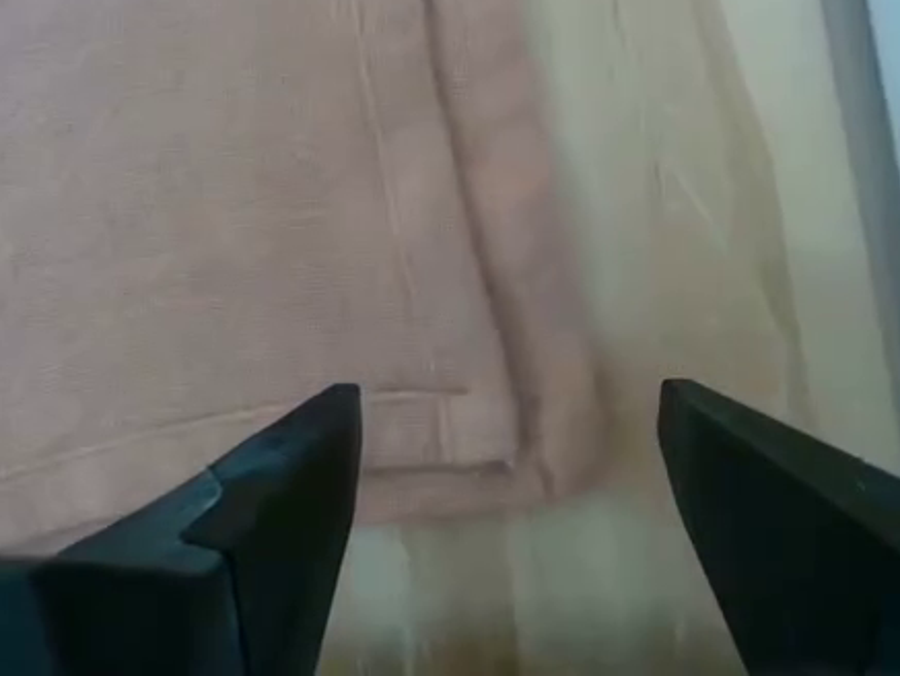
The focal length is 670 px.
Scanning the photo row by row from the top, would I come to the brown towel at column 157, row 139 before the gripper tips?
Yes.
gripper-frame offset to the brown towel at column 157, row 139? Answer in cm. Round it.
You'd move 8 centimetres to the left, 4 centimetres up and 6 centimetres forward.
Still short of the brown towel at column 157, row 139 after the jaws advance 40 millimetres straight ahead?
Yes.
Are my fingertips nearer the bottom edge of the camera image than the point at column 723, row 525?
No.
